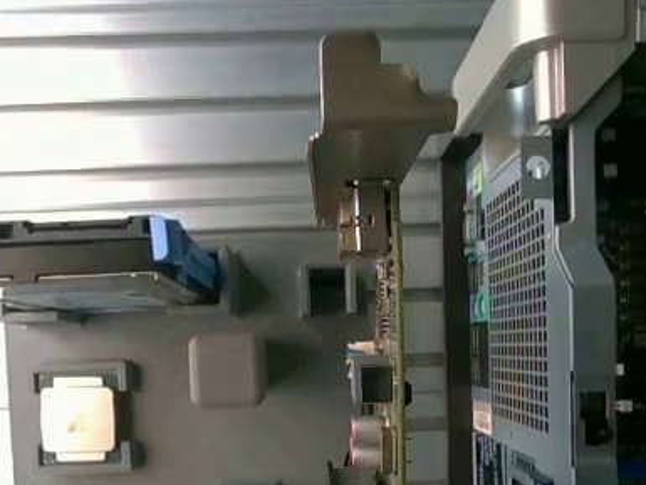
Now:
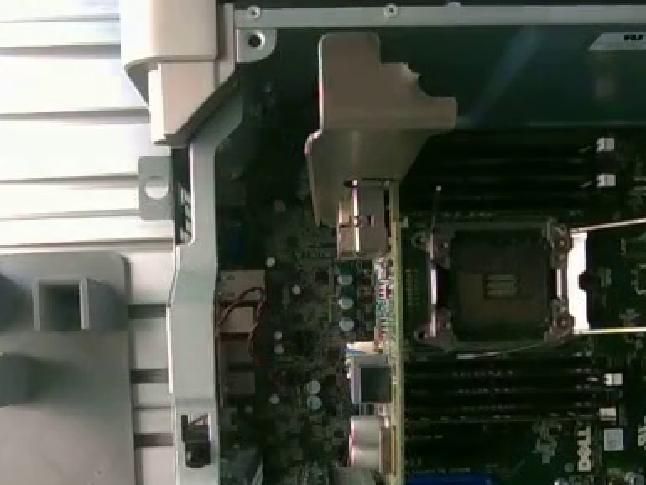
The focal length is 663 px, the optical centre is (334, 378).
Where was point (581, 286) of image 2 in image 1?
out of view
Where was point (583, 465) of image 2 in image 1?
out of view
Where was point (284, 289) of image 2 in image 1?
hidden
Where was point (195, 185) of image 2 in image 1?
[575, 165]
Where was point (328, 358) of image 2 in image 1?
hidden
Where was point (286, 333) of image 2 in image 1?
hidden
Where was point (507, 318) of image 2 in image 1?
out of view
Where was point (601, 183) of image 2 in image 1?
out of view
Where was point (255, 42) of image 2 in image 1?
out of view
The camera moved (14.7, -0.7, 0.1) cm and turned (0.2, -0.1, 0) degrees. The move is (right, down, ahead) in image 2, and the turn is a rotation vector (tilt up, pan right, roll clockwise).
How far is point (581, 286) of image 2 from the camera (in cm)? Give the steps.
In image 1: out of view, so can't triangulate
Depth by eye ≈ 38.5 cm
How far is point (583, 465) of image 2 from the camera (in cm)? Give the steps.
In image 1: out of view, so can't triangulate
Depth by eye ≈ 39.9 cm
